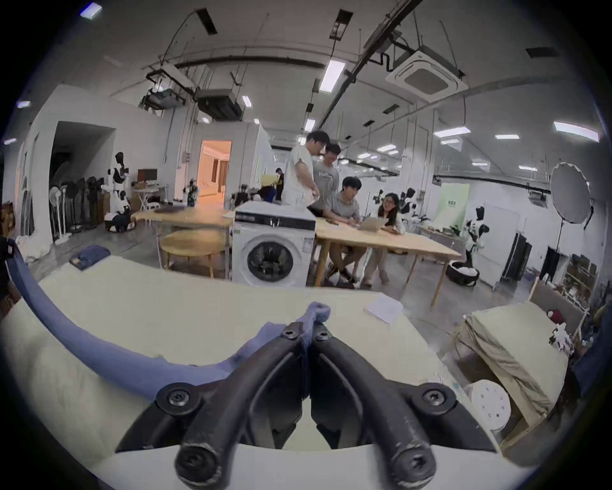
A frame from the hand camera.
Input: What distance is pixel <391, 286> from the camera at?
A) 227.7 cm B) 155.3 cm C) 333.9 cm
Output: A)
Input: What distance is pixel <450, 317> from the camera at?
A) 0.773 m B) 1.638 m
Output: B)
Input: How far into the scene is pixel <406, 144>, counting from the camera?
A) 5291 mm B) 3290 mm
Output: A)
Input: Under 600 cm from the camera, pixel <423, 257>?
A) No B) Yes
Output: B)
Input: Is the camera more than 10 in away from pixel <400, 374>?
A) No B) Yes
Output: B)
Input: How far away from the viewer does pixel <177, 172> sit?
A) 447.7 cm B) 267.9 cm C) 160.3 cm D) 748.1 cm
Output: A)
